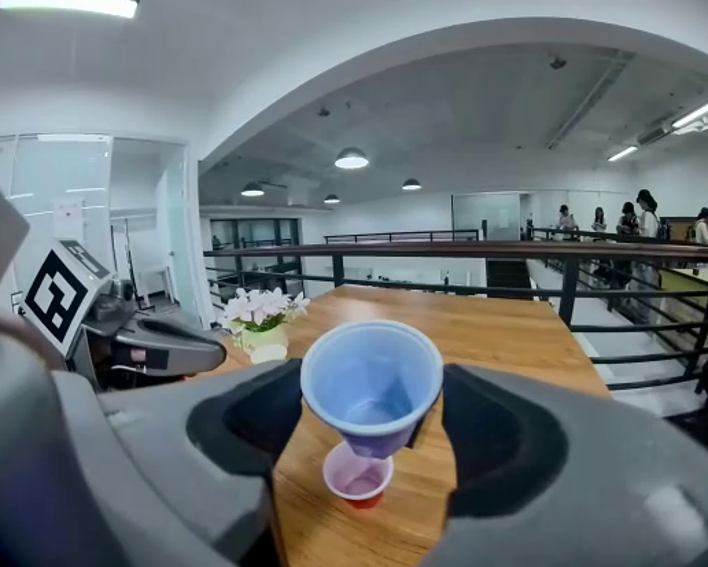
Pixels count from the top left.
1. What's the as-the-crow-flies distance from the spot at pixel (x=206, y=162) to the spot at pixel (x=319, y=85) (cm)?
193.4 cm
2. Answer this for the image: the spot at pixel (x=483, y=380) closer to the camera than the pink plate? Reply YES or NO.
not in this picture
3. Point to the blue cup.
(x=372, y=390)
